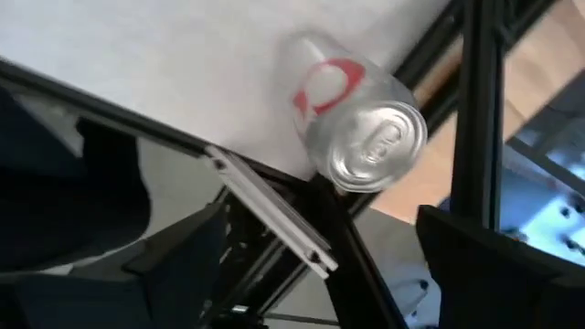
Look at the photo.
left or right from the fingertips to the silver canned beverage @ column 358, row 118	right
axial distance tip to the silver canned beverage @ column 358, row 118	1.9in
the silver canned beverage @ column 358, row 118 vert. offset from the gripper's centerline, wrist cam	up: 1.0in
